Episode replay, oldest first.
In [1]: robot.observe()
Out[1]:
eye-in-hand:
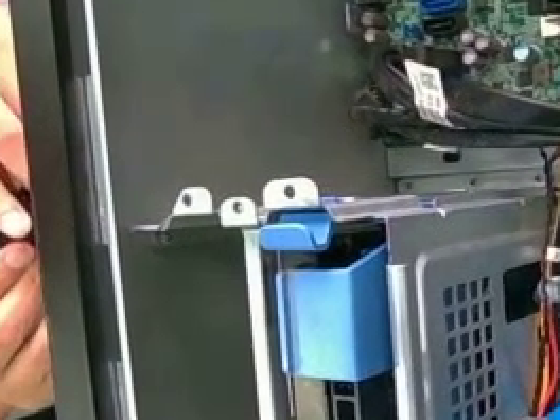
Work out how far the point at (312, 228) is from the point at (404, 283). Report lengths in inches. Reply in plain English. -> Roughly 1.0 in in a straight line.
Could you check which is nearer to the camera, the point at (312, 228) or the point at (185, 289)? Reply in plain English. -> I'd say the point at (312, 228).
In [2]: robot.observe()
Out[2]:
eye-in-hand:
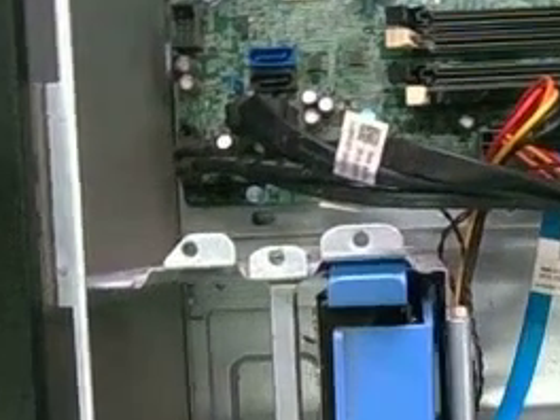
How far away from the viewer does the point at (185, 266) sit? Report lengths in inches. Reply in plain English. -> Roughly 7.1 in.
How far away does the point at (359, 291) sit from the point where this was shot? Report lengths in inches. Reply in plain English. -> 6.8 in or so.
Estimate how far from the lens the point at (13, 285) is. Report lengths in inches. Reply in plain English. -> It's 6.7 in away.
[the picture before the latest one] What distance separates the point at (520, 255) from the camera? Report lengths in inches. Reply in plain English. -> The depth is 9.5 in.
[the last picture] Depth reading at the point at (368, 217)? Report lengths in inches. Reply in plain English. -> Around 12.7 in.
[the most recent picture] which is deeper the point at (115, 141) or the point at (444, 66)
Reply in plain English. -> The point at (444, 66) is further.
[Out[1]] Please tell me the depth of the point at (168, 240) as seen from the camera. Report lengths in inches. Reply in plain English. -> The depth is 10.0 in.
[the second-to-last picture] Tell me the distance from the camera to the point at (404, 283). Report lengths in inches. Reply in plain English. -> That's 7.7 in.
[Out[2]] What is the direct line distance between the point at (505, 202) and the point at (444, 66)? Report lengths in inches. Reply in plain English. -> About 3.1 in apart.
